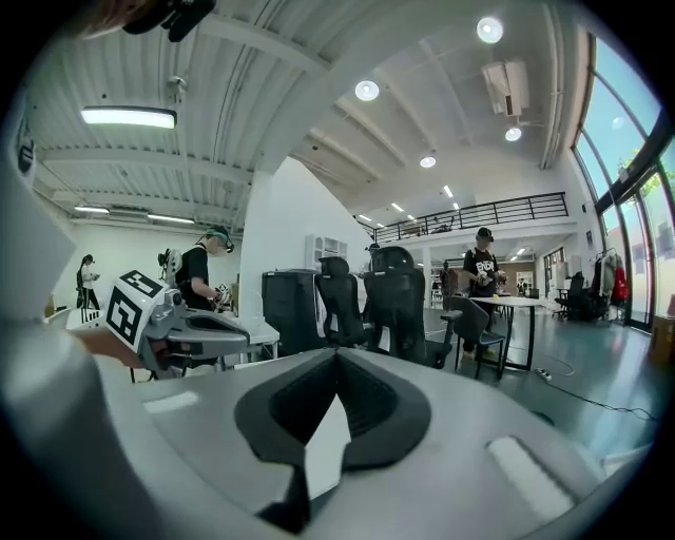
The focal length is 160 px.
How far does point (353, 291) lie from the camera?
1215mm

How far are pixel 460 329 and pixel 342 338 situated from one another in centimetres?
105.8

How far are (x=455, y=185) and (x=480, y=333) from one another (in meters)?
5.382

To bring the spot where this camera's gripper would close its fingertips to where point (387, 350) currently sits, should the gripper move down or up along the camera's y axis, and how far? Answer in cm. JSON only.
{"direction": "down", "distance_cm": 45.3}

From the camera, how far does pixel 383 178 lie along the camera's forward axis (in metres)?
5.810

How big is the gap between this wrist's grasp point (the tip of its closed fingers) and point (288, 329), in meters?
1.568

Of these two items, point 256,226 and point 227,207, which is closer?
point 256,226

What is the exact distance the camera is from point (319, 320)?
1703mm

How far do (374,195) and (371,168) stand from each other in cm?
108.3

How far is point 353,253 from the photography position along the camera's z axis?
352.5cm

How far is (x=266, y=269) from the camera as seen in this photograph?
5.748ft

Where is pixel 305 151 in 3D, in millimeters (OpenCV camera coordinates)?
(-1071, -3859, 4456)

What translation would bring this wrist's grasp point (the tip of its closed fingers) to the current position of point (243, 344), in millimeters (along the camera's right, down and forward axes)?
(-117, 45, 73)

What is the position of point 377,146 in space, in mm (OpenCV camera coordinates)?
(1305, -4141, 4487)

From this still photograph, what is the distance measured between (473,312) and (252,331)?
1.777 metres

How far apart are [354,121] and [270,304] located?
5.217m

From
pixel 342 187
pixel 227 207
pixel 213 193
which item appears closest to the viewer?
pixel 213 193

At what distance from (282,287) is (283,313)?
26.3 centimetres

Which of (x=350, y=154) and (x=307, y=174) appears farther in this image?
(x=350, y=154)

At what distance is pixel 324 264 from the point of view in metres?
1.295

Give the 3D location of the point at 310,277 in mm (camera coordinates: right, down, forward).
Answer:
(-285, 89, 1628)

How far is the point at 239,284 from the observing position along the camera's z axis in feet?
5.174

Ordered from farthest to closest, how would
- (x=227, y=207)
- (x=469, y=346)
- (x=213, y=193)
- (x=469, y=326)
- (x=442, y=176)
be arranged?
(x=442, y=176)
(x=227, y=207)
(x=213, y=193)
(x=469, y=346)
(x=469, y=326)

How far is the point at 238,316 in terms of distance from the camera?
156.1 cm

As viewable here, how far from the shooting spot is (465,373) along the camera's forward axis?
3.765 ft

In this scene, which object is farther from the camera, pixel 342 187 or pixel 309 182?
pixel 342 187

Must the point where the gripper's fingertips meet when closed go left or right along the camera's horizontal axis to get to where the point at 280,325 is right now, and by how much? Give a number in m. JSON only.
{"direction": "left", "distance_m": 0.573}
